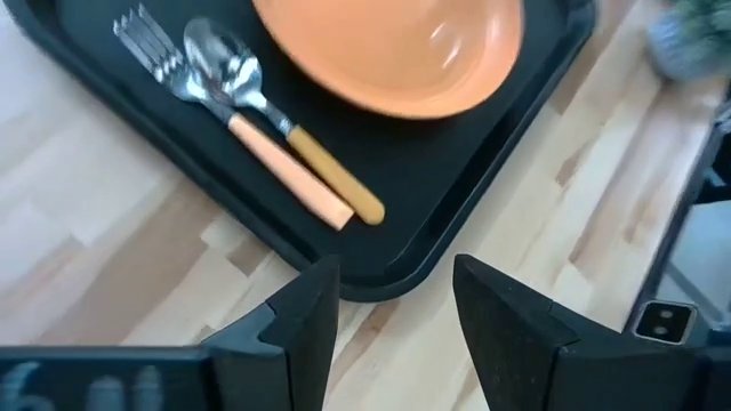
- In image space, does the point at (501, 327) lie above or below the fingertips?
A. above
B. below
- B.
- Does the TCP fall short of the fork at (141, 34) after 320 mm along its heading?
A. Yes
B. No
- B.
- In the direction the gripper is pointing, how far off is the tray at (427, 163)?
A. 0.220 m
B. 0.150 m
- A.
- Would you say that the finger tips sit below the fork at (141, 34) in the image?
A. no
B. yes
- B.
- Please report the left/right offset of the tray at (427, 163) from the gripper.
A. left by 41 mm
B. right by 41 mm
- B.
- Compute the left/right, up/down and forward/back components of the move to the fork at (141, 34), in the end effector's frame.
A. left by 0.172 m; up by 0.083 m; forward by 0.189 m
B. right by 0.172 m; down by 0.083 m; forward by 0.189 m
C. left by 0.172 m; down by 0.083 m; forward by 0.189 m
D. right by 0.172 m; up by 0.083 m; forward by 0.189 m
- A.
